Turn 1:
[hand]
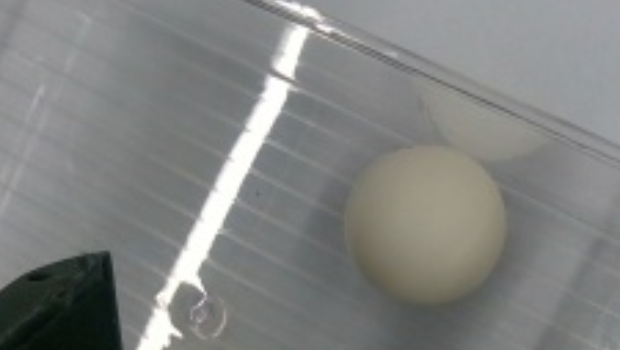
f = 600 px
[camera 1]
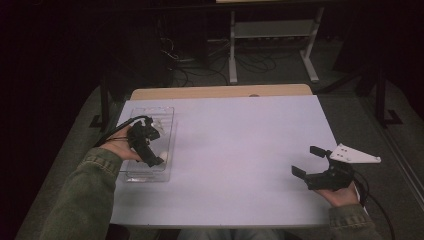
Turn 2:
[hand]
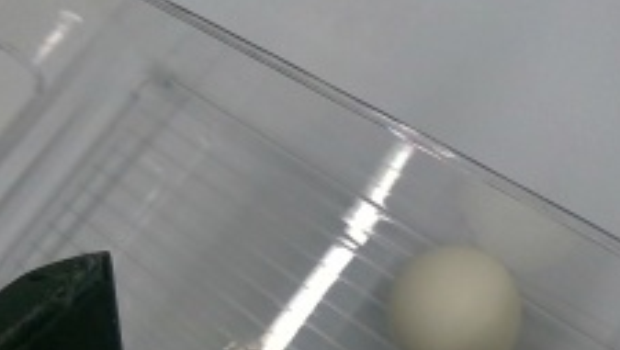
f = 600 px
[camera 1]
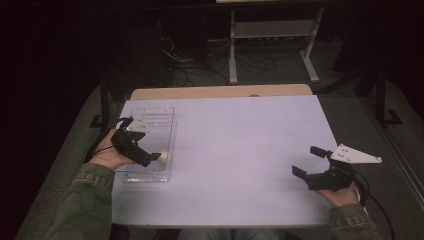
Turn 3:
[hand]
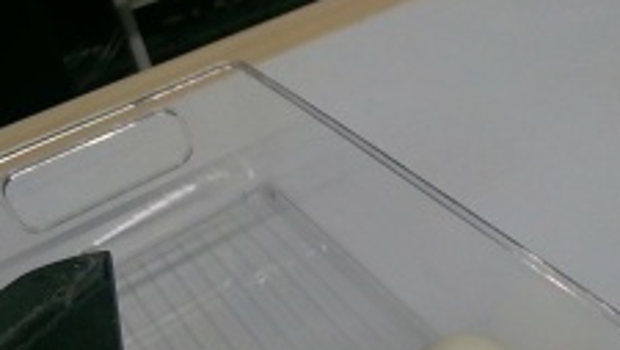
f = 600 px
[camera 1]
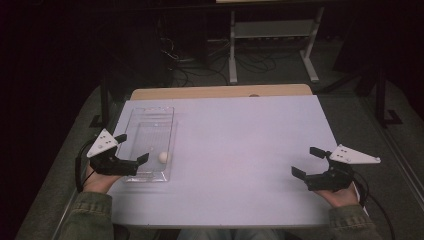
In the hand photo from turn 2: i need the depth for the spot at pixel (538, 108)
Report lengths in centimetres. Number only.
22.7
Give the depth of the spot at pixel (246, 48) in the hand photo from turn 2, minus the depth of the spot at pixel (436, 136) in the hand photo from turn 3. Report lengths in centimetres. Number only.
-8.4
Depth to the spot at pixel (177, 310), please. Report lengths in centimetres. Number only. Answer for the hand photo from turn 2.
23.5
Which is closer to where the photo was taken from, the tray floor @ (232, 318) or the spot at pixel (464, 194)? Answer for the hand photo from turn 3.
tray floor @ (232, 318)
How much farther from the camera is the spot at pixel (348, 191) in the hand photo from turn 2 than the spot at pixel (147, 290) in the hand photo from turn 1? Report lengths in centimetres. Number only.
3.9
